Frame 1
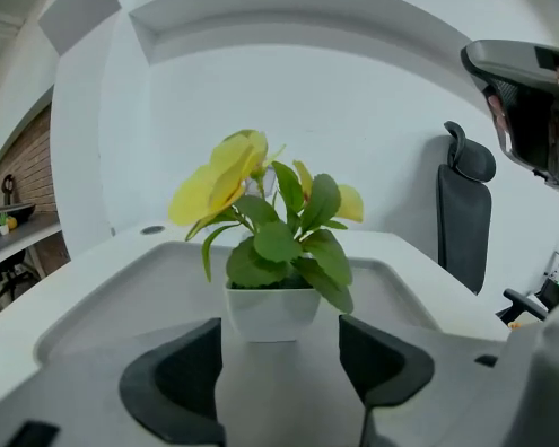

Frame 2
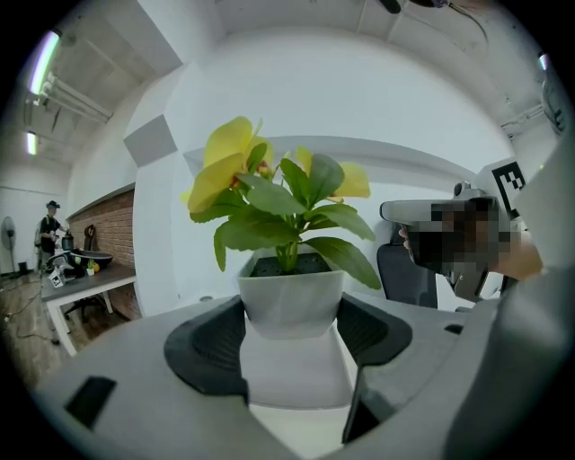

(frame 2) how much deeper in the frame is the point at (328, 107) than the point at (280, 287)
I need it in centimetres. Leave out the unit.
45.5
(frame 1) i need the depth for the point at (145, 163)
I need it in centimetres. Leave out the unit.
51.0
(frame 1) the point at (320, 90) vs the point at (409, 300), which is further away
point at (320, 90)
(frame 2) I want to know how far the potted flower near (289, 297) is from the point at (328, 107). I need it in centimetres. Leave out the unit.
80.3
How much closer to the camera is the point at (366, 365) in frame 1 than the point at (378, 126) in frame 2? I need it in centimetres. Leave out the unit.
45.6
